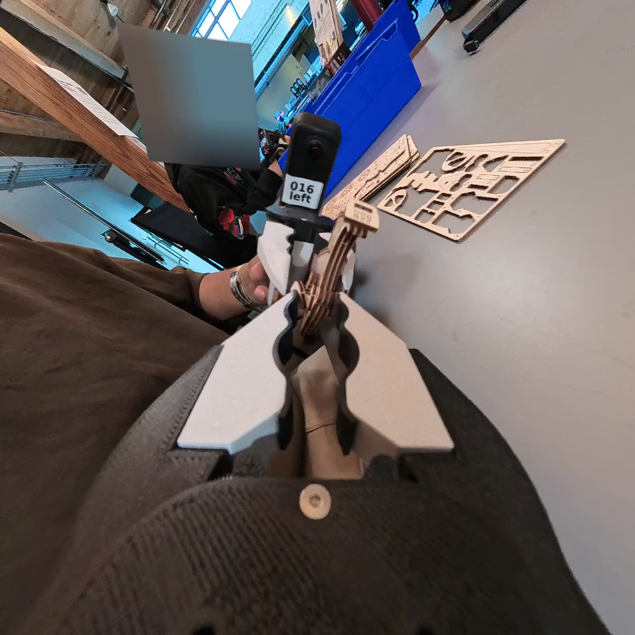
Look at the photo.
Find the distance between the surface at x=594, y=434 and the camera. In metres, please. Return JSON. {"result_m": 0.100}
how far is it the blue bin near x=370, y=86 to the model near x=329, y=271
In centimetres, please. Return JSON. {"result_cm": 49.8}
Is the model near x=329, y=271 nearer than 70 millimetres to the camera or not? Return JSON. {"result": false}
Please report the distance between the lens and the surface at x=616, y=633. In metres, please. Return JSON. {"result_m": 0.076}
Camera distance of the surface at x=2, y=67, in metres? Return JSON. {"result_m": 1.305}
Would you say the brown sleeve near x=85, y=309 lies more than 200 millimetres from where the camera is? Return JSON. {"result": true}
